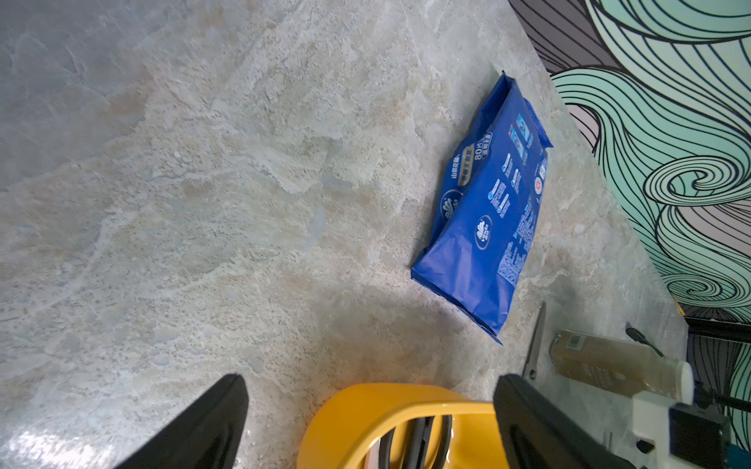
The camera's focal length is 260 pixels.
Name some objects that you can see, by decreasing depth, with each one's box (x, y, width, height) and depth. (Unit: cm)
clear plastic bottle: [550, 330, 144, 74], 26.2 cm
blue wet wipes package: [411, 74, 141, 267], 22.3 cm

